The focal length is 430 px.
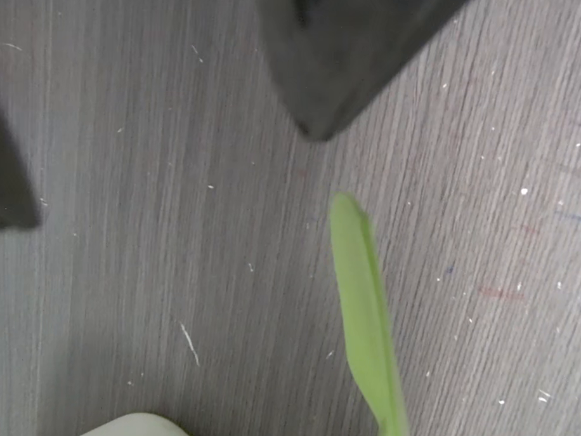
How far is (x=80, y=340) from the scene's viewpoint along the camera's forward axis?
29.1cm

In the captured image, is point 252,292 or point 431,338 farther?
point 252,292

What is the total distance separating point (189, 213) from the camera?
237 mm

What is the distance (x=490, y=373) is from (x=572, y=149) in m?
0.09

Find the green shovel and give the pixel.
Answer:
(363, 298)

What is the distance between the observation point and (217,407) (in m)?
0.24

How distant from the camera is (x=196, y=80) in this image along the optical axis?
0.23 meters

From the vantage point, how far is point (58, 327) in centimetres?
30.1

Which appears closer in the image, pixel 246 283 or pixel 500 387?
pixel 500 387

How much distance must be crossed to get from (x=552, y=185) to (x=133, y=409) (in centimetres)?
25.6

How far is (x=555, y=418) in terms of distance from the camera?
0.14m

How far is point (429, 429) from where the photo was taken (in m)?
0.17

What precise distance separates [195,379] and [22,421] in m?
0.16

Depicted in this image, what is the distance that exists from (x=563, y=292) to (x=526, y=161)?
0.162ft

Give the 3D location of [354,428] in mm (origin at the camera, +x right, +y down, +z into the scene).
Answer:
(31, 94, 194)

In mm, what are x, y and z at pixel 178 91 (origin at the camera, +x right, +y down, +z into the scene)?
(-50, -57, 233)

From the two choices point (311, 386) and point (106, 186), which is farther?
point (106, 186)

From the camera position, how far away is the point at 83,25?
263 mm
